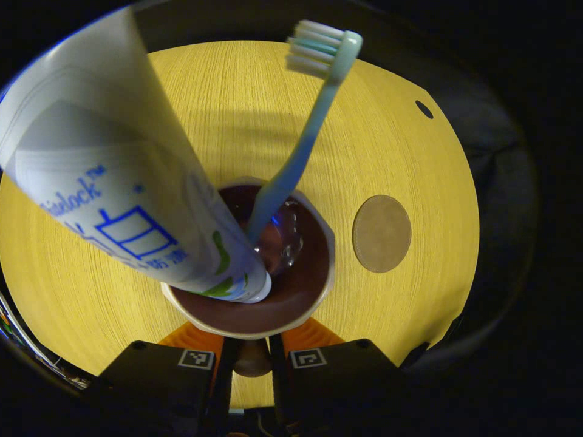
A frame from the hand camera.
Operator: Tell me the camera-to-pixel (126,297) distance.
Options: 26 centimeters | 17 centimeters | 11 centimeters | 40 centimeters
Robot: 17 centimeters
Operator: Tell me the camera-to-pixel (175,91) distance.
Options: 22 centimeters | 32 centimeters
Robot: 22 centimeters
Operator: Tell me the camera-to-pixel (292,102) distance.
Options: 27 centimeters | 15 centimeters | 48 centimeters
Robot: 27 centimeters
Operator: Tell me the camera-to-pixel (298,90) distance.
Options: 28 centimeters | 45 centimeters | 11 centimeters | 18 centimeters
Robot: 28 centimeters
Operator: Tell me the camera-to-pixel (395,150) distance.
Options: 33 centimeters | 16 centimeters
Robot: 33 centimeters
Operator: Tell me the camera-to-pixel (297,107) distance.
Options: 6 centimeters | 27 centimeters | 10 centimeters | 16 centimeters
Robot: 27 centimeters
